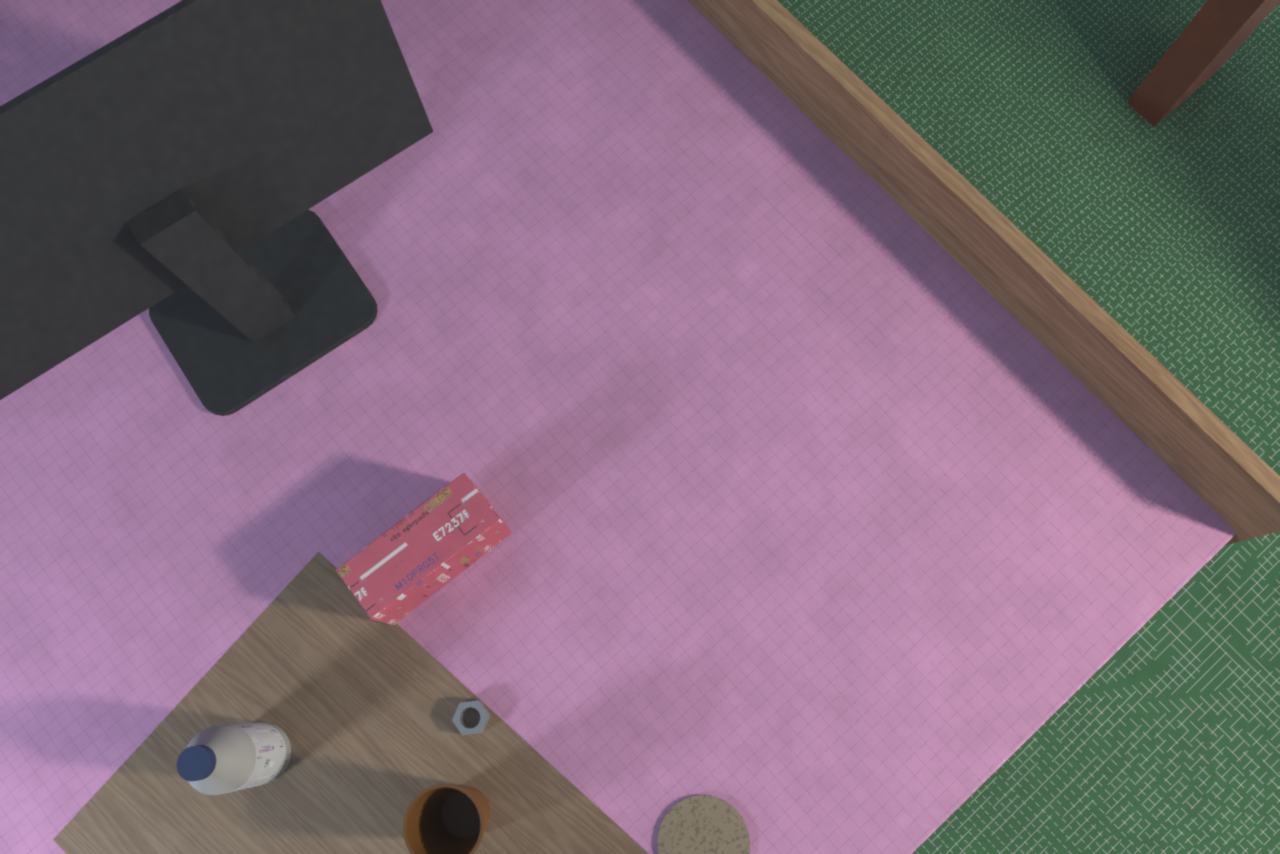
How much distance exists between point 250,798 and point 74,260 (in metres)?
0.552

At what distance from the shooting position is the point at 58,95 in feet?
2.554

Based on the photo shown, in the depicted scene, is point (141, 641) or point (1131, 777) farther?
point (1131, 777)

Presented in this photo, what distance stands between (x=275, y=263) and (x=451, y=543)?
41.1 cm

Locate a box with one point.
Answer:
(424, 551)

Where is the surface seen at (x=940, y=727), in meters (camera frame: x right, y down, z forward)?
(0.306, 0.306, 1.091)

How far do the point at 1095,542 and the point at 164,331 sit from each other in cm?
104.1

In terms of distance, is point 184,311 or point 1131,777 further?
point 1131,777

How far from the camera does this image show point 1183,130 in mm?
2232

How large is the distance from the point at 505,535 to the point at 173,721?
15.33 inches

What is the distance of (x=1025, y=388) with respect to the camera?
1175 mm

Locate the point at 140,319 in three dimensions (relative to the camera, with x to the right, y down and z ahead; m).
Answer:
(-0.566, -0.122, 1.213)

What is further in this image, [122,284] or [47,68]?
[47,68]

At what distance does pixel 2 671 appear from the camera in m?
1.121

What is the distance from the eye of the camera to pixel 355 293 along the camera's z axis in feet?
3.955

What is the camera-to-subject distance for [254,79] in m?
0.886

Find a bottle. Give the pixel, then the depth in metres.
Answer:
(234,757), 0.971 metres

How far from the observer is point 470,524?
105.6cm

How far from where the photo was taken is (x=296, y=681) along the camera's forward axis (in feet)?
3.651
